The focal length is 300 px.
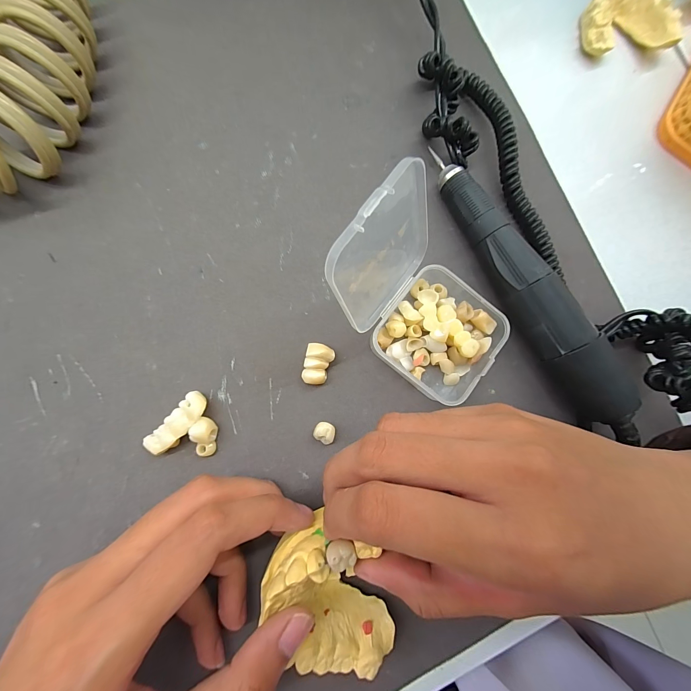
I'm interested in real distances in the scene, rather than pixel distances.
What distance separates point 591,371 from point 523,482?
3.34 inches

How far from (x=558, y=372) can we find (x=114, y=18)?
299 mm

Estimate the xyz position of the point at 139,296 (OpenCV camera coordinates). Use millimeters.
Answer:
(-103, -25, 148)

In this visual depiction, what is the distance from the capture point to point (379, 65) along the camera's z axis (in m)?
0.177

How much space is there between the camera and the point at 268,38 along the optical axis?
17.2 cm

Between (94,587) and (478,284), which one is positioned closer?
(94,587)

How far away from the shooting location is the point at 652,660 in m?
0.170

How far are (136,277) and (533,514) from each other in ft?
0.617

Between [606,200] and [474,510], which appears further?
[606,200]

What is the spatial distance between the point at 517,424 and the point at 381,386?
6.7 centimetres

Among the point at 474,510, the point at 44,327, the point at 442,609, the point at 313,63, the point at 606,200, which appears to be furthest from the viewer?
the point at 606,200

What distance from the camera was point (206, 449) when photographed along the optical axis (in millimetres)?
140

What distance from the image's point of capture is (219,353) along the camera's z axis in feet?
0.480

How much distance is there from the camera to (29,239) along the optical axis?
146mm

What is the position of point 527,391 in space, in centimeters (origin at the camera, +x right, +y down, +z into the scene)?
(10.0, 2.5, 16.3)

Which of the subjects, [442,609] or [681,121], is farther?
[681,121]

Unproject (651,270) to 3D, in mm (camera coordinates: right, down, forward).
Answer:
(190, -47, 185)

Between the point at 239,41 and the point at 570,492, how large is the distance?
0.867 feet

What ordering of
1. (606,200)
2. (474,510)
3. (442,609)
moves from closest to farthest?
(474,510) → (442,609) → (606,200)

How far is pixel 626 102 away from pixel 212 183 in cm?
27.2

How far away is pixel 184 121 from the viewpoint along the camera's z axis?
0.159 m

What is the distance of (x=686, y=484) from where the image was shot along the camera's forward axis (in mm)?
111

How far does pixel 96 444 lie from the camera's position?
0.140 m
